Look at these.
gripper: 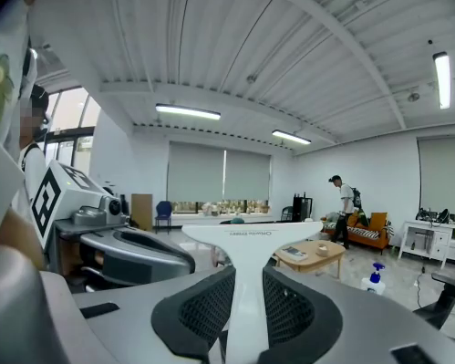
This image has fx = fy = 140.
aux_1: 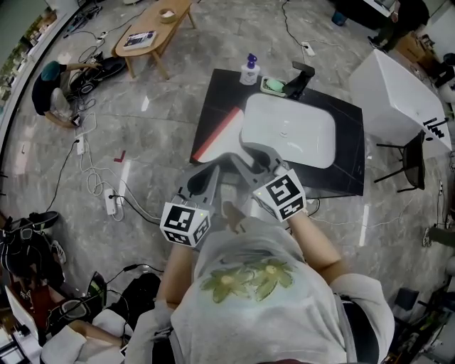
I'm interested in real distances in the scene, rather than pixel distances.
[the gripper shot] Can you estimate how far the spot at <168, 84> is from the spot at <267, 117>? 2.14 m
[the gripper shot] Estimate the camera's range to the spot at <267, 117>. 3.01 m
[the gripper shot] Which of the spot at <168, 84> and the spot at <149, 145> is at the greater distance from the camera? the spot at <149, 145>
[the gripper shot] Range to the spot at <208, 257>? 2.13 m
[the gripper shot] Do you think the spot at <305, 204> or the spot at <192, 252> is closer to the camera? the spot at <192, 252>
